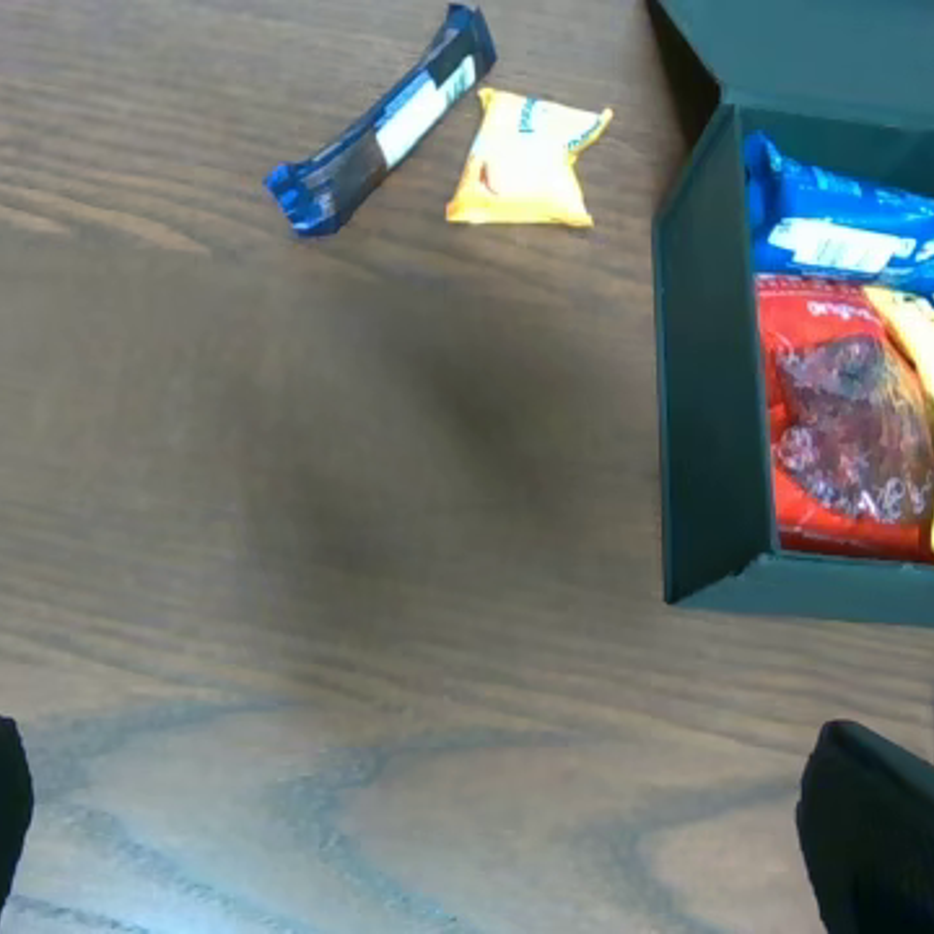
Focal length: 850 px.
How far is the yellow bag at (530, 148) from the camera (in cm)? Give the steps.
Actual size ≈ 5.4 cm
Edge pixels: (518, 222), (539, 102)
Size in the image = √((539 − 518)² + (222 − 102)²) = 122 px
Depth = focal length × actual size / size in the image = 850 × 5.4 / 122 = 37.6 cm
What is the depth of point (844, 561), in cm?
25.6
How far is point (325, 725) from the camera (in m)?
0.304
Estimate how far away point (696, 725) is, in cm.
31.6
